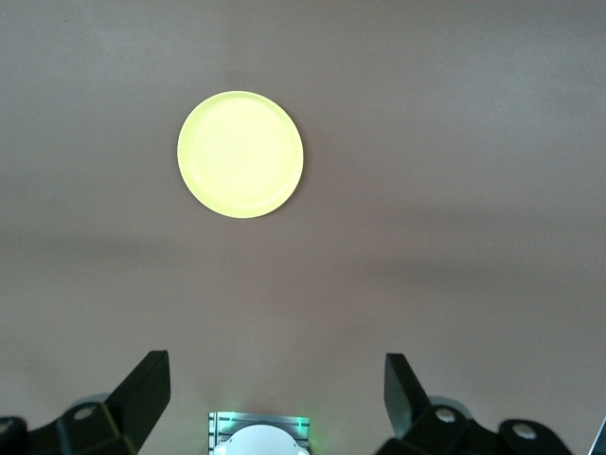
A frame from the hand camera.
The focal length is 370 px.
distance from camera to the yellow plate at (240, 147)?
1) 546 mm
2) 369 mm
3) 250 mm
1
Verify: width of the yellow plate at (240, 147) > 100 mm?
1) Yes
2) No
1
